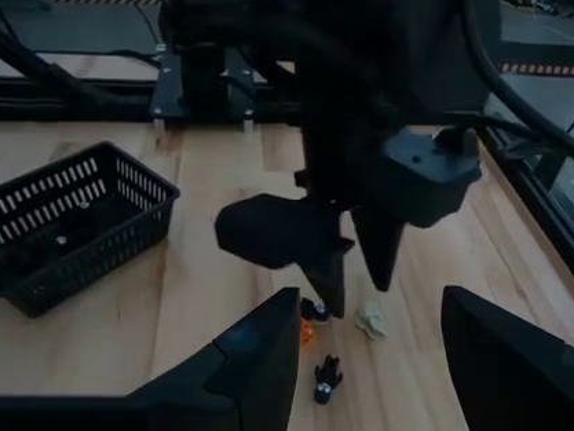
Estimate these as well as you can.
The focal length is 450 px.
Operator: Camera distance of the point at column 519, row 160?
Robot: Its depth is about 528 millimetres.
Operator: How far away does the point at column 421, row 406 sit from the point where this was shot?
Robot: Its depth is about 317 millimetres.
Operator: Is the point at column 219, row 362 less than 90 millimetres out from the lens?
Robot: Yes
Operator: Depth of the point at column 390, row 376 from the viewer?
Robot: About 335 millimetres.
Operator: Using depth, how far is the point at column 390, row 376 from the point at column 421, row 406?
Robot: Estimated: 32 millimetres.
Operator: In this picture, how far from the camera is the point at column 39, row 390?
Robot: Roughly 320 millimetres.
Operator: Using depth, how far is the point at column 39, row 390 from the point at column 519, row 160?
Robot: Somewhere around 534 millimetres.
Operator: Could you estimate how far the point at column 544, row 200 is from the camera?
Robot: Around 483 millimetres.
